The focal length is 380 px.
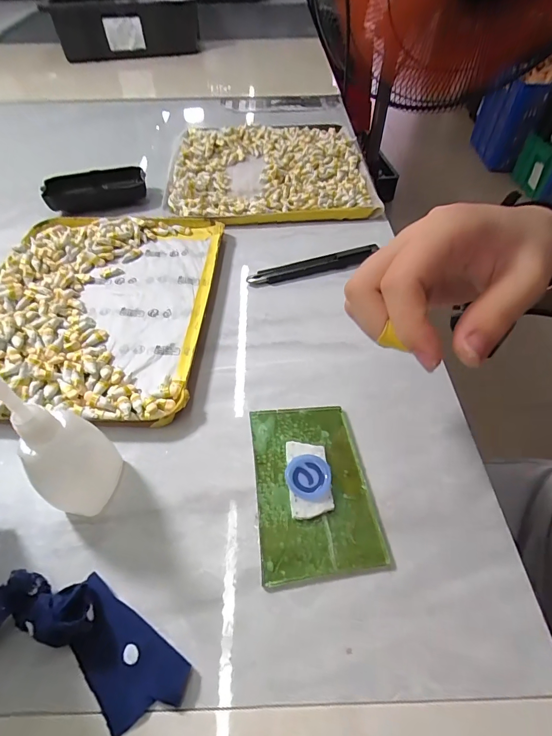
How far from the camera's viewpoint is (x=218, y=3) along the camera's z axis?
94.4cm

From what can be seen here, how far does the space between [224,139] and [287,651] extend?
1.815ft

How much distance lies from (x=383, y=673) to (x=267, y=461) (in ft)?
0.389

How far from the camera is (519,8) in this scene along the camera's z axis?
0.593 m

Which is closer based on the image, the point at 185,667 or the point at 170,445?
the point at 185,667

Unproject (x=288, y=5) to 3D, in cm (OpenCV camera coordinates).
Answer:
(3.4, -96.7, 101.4)

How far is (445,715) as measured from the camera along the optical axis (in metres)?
0.168

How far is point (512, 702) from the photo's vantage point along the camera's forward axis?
0.170 metres

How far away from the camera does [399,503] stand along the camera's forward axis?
226mm

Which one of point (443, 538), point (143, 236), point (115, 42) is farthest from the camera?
point (115, 42)

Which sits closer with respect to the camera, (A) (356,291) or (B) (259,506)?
(A) (356,291)

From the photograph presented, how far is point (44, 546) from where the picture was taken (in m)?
0.214

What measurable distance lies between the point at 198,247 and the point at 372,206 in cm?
19.1

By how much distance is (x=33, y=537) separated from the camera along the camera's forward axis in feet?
0.713

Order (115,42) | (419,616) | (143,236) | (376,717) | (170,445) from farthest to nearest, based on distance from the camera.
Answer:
1. (115,42)
2. (143,236)
3. (170,445)
4. (419,616)
5. (376,717)

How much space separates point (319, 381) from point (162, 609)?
0.559ft

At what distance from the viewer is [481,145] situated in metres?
2.051

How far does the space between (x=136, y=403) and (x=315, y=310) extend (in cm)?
16.5

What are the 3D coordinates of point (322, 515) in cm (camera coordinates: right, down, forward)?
(2.7, 8.4, 21.8)

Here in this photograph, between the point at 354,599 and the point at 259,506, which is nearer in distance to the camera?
the point at 354,599

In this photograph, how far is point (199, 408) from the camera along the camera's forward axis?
0.271 metres

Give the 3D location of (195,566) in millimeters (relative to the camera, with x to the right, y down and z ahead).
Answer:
(-44, 108, 208)

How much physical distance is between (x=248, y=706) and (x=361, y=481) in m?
0.122
